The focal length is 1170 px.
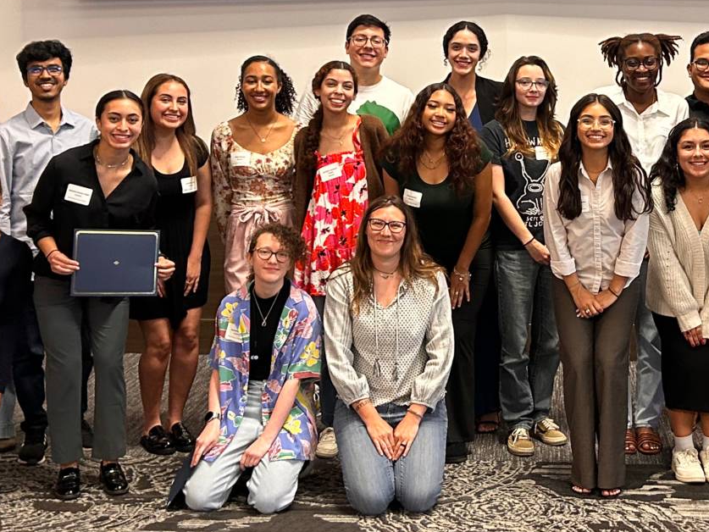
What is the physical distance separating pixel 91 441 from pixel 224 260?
3.04 feet

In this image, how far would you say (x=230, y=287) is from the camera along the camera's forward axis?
4.40 meters

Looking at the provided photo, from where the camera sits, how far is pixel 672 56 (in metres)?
4.82

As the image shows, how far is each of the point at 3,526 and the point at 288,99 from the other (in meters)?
1.79

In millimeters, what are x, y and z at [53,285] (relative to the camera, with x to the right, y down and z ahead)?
(-1033, 55, 4241)

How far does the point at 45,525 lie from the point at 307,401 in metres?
0.91

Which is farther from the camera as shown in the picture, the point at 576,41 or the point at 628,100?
the point at 576,41

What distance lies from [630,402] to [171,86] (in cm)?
233

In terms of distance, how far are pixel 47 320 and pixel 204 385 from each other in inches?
67.8

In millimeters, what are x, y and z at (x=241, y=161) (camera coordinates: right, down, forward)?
(-414, -395, 4425)

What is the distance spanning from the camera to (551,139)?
4514 millimetres

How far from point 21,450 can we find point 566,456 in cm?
206

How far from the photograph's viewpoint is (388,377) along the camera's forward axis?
4007mm

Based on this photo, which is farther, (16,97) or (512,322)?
(16,97)

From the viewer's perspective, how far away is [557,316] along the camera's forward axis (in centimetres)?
404

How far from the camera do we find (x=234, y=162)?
4440 mm

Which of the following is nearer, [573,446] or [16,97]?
[573,446]

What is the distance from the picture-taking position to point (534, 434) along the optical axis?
4780 millimetres

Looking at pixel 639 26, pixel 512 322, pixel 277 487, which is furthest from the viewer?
pixel 639 26

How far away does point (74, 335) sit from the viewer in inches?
168

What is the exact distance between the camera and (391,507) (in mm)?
3999

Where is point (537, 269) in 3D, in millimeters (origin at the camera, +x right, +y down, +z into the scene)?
(733, 14, 4669)

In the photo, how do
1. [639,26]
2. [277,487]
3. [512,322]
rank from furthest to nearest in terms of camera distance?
1. [639,26]
2. [512,322]
3. [277,487]
